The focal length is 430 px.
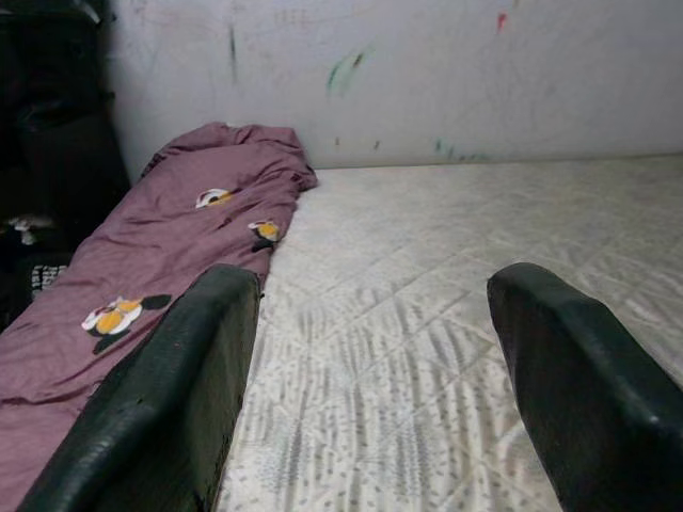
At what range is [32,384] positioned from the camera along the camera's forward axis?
594 mm

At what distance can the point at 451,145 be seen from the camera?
50.83 inches

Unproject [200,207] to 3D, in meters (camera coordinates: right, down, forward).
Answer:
(-0.339, -0.106, 1.032)

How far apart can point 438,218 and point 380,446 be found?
0.60 meters

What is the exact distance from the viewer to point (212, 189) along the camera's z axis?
3.572 ft

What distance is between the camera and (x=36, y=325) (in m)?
0.71

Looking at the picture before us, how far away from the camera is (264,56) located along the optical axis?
118.4 cm

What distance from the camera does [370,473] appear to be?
1.549ft

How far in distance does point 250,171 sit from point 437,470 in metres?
0.86

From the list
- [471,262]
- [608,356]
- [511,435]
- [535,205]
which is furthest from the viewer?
[535,205]

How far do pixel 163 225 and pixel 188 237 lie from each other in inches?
4.05

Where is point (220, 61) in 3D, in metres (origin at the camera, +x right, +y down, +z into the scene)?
(-0.337, -0.525, 1.192)

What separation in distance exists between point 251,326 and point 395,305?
636 mm

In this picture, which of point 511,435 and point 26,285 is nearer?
point 511,435

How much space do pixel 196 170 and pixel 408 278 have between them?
25.95 inches

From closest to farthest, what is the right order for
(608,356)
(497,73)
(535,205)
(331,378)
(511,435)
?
(608,356) < (511,435) < (331,378) < (535,205) < (497,73)

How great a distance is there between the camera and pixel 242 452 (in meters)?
0.50

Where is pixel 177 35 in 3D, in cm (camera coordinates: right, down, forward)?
(-44.4, -58.2, 116.3)

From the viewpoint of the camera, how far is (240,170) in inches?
44.46

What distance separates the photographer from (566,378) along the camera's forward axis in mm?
72

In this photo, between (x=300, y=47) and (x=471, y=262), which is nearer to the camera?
(x=471, y=262)

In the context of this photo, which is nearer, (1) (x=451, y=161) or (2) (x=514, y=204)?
(2) (x=514, y=204)

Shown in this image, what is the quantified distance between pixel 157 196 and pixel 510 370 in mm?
1080
